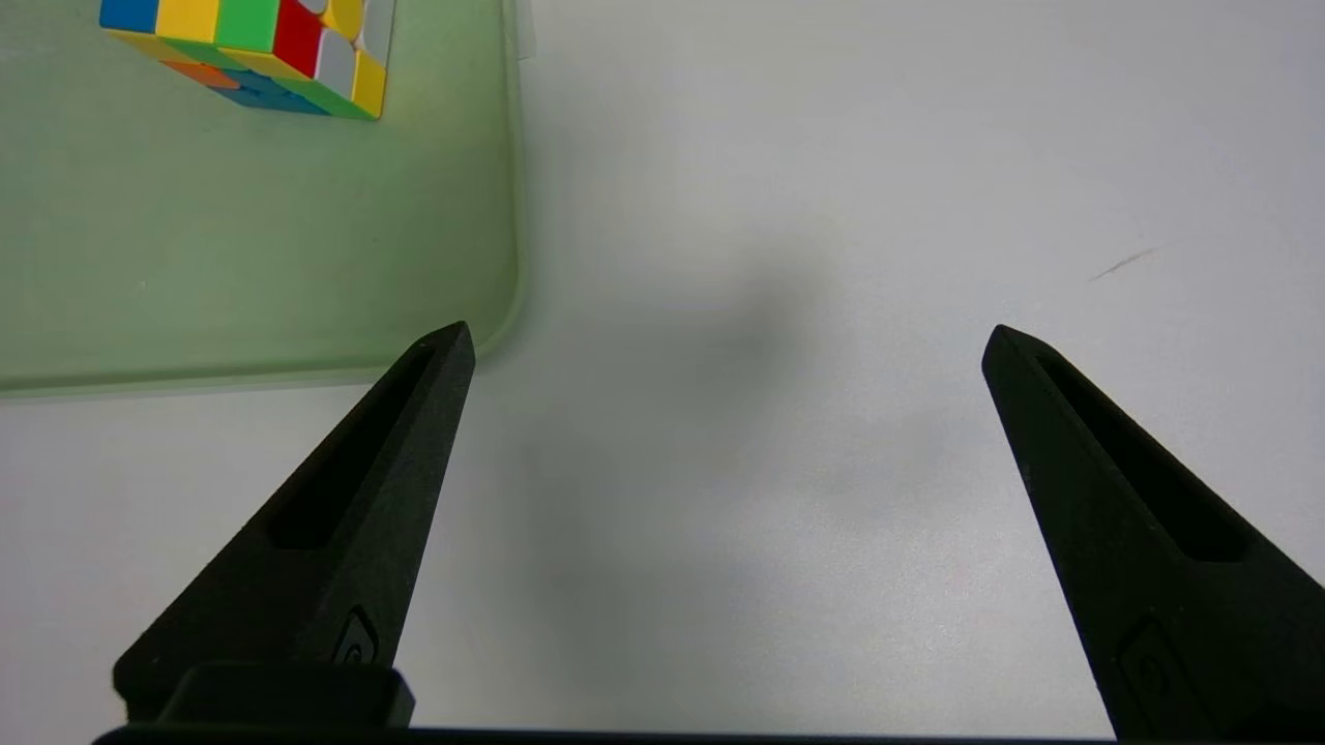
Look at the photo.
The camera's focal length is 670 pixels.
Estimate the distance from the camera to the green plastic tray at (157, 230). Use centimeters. 25.2 centimeters
